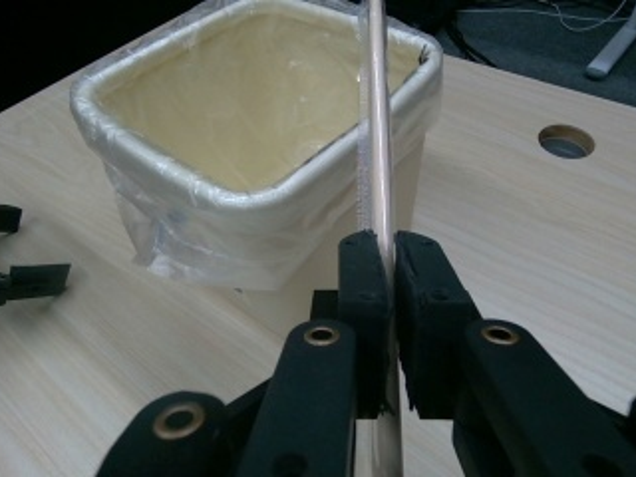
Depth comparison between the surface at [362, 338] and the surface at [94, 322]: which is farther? That's the surface at [94, 322].
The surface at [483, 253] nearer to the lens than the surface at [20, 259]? yes
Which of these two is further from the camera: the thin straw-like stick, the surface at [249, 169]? It would be the surface at [249, 169].
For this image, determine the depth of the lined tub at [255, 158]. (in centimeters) 35.4 cm.
